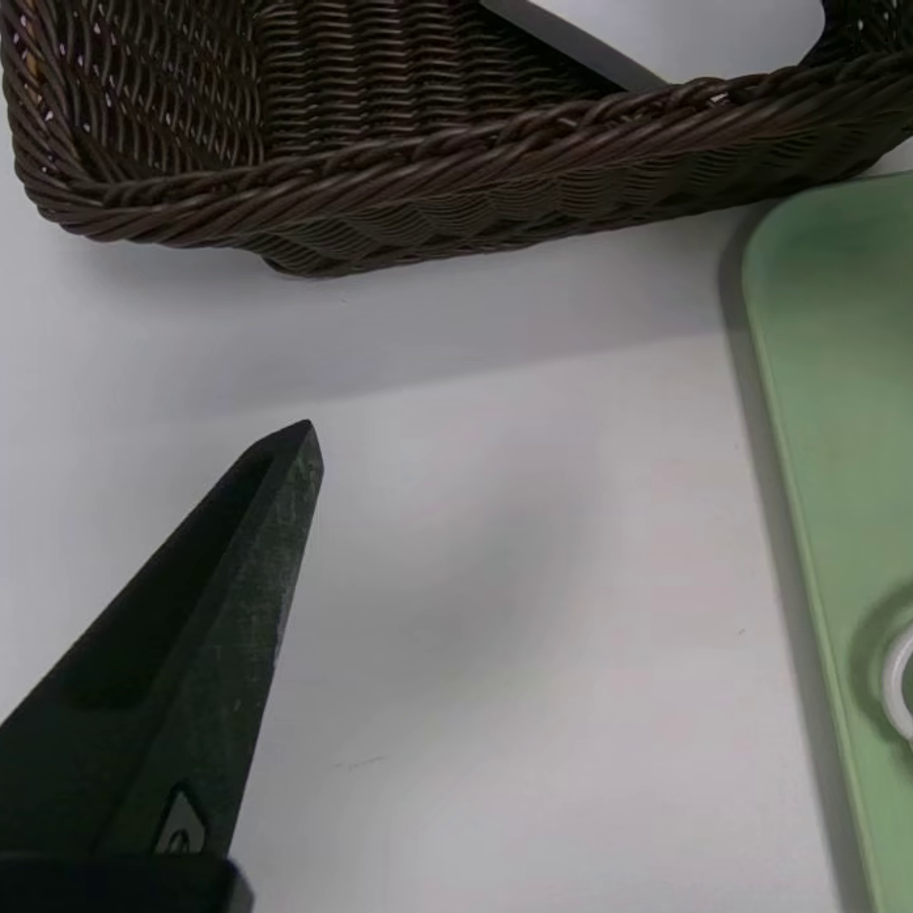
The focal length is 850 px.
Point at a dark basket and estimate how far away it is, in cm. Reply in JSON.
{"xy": [221, 86], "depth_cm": 31.5}
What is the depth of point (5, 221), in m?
0.351
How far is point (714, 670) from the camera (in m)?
0.268
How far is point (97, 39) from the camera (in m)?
0.259
